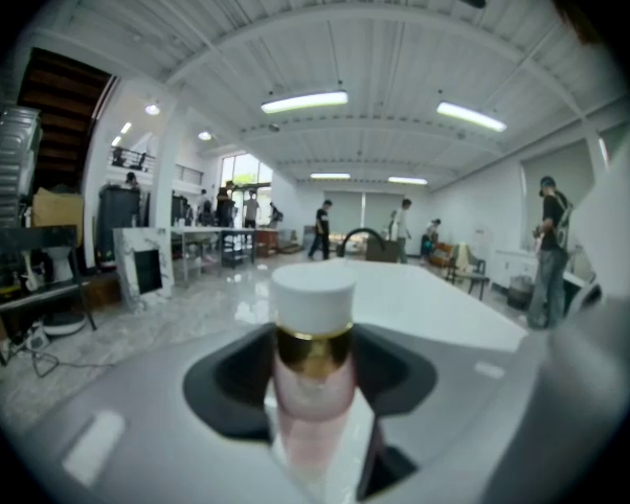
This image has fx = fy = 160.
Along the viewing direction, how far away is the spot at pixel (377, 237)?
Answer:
0.6 m
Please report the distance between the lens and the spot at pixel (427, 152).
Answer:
2.9 m
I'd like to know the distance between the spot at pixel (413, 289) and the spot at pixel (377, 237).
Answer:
0.4 m
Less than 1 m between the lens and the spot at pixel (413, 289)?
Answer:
yes
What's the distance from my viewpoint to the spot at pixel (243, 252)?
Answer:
3.4 m
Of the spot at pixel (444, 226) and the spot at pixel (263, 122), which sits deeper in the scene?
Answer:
the spot at pixel (444, 226)
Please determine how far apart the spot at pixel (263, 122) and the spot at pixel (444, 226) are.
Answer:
5.8 m
